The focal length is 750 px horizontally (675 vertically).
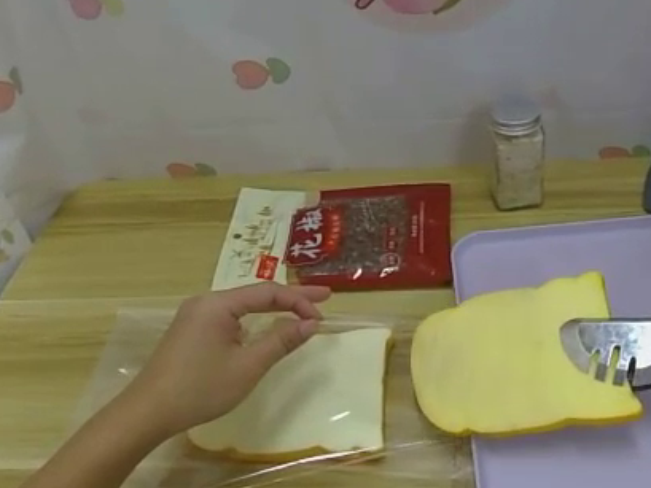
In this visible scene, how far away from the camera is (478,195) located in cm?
68.4

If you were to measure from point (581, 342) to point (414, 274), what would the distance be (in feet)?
0.597

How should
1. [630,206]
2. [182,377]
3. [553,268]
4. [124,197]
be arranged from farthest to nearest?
[124,197]
[630,206]
[553,268]
[182,377]

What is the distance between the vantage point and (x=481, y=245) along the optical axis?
24.15 inches

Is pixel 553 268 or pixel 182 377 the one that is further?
pixel 553 268

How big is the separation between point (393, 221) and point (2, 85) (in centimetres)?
34.0

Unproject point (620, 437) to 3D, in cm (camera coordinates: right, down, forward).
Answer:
(19.0, 13.9, 46.3)

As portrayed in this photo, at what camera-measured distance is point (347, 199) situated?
70.4 cm

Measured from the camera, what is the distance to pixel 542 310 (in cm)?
48.7

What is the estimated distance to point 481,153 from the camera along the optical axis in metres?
0.704

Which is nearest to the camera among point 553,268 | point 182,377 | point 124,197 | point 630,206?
point 182,377

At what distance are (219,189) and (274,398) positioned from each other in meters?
0.307

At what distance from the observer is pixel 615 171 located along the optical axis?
2.220 ft

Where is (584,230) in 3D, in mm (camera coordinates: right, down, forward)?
(219, -13, 609)

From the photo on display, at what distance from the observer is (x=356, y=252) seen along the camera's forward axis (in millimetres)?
641

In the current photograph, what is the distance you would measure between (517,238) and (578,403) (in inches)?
8.04

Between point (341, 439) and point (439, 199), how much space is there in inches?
10.97

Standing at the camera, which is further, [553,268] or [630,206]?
[630,206]

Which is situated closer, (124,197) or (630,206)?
(630,206)

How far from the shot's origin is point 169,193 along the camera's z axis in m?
0.767

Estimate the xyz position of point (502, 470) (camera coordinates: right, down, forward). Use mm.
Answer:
(112, 158, 460)

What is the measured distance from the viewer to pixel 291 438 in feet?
1.658

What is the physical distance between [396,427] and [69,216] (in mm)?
435
